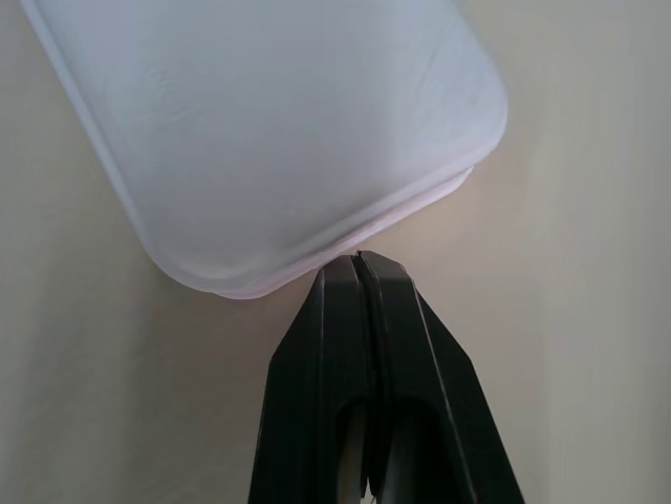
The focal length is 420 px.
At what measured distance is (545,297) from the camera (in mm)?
106

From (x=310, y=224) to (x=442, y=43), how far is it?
5.7 cm

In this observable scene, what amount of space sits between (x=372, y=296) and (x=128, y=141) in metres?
0.07

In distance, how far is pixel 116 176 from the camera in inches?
3.84

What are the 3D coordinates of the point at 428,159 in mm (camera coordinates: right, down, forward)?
(23, -22, 97)

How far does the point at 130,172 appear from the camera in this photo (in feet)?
0.31

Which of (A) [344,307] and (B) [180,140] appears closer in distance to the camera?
(A) [344,307]

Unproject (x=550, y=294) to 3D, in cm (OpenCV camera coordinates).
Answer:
(5.7, 1.1, 10.6)

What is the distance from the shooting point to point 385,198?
94mm

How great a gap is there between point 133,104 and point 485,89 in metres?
0.09

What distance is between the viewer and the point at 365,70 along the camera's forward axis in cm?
10.1

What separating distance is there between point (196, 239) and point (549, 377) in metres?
0.09

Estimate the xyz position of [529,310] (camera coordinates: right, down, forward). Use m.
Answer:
(0.051, 0.015, 0.105)

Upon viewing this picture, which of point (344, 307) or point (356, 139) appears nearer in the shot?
point (344, 307)

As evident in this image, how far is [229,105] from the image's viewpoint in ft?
0.32

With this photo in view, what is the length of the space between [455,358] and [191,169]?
69mm

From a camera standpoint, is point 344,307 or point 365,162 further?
point 365,162

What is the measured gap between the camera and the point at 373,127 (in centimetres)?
9.7

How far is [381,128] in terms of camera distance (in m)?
0.10

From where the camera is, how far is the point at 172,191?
0.09 metres

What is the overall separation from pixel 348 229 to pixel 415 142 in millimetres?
27
